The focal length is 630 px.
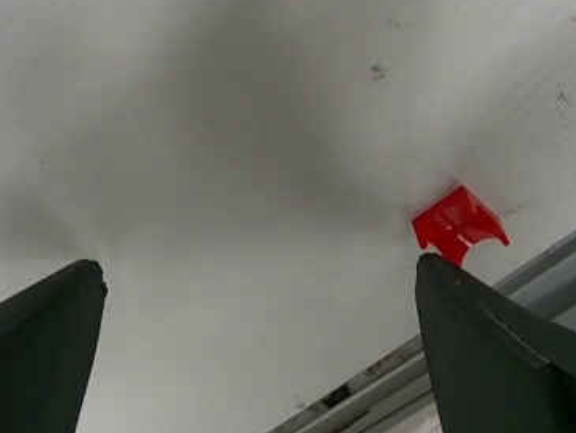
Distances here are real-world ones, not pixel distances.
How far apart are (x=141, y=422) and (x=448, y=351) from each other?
126 millimetres

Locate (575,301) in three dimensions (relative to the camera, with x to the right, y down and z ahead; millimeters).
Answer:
(89, 26, 195)

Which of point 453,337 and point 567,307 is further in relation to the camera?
point 567,307

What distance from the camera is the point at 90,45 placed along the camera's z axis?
0.120 m

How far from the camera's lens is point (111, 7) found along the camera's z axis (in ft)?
0.380

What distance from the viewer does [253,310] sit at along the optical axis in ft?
0.575

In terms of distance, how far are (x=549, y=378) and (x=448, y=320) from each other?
0.142 feet

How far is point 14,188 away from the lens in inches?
5.61

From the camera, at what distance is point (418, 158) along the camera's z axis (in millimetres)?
144

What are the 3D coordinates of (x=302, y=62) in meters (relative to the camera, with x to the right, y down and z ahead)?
(0.003, -0.031, 0.126)

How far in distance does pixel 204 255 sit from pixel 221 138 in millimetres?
36

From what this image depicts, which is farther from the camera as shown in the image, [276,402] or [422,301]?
[276,402]

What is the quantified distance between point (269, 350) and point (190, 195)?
6.3 centimetres

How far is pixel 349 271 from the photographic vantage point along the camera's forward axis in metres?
0.167

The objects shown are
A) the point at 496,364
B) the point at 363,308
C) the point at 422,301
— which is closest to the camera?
the point at 496,364

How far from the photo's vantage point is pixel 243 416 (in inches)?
8.29

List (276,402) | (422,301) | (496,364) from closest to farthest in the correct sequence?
(496,364)
(422,301)
(276,402)

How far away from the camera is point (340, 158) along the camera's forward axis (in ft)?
0.468

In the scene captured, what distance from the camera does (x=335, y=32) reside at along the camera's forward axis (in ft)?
0.400

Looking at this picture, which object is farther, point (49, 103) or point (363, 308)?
point (363, 308)

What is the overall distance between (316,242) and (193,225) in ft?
0.103

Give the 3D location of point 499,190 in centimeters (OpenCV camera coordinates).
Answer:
(5.1, -0.6, 15.2)

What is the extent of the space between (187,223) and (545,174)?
87 millimetres
